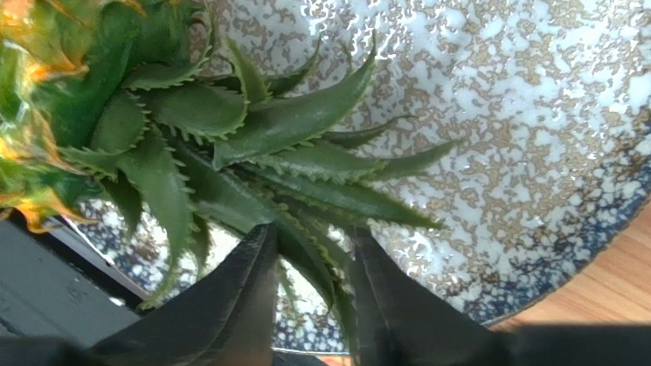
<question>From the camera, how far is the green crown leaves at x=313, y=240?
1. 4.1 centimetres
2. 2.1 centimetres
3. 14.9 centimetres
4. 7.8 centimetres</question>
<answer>3. 14.9 centimetres</answer>
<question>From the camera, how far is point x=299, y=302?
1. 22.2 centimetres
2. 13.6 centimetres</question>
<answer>1. 22.2 centimetres</answer>
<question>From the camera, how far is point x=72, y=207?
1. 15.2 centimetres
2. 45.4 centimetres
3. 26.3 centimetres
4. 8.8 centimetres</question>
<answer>1. 15.2 centimetres</answer>
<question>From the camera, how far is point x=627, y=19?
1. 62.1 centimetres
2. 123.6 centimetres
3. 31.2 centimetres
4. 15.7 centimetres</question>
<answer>4. 15.7 centimetres</answer>
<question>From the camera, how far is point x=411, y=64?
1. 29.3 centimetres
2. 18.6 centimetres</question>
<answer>2. 18.6 centimetres</answer>
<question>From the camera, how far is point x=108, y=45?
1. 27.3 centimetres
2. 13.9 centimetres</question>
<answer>2. 13.9 centimetres</answer>
